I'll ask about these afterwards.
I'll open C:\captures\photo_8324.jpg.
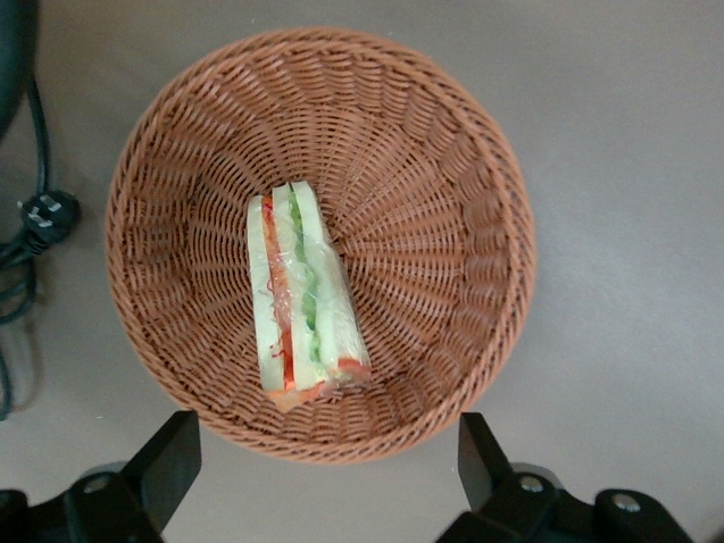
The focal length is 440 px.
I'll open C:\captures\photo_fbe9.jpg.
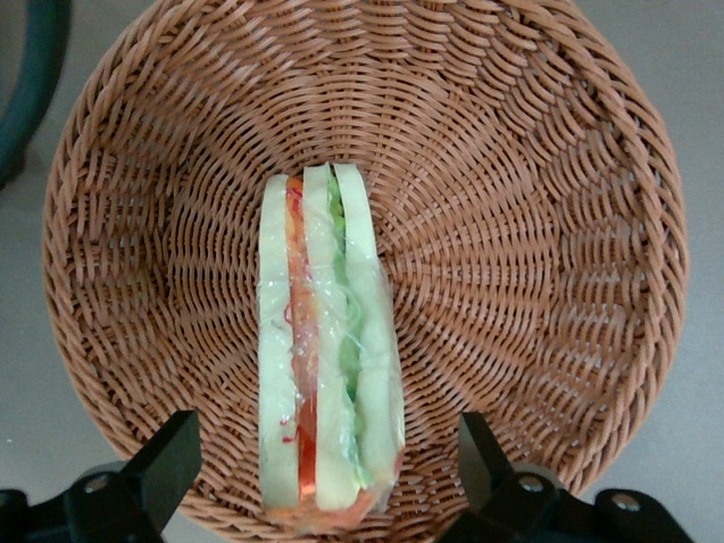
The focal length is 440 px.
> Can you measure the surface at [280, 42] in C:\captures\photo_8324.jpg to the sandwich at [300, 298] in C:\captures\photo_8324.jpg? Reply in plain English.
That's roughly 160 mm.
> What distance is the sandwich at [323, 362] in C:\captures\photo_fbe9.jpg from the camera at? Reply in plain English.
Close to 155 mm.
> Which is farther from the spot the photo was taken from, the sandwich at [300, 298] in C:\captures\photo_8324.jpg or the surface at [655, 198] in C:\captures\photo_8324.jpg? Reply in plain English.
The surface at [655, 198] in C:\captures\photo_8324.jpg sits farther back.
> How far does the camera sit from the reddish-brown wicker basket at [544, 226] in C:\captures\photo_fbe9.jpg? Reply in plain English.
Looks like 225 mm.
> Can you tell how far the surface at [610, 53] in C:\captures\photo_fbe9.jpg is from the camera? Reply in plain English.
Roughly 174 mm.
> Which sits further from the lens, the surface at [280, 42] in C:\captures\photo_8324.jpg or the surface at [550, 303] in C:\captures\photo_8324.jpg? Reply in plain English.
The surface at [550, 303] in C:\captures\photo_8324.jpg, by depth.
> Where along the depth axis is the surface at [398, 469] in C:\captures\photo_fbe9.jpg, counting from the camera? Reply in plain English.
It's 144 mm away.
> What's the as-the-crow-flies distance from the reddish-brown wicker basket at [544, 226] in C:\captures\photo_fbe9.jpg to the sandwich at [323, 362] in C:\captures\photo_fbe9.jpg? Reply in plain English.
Around 140 mm, point to point.
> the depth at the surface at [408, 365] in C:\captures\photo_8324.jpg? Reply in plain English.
It's about 340 mm away.
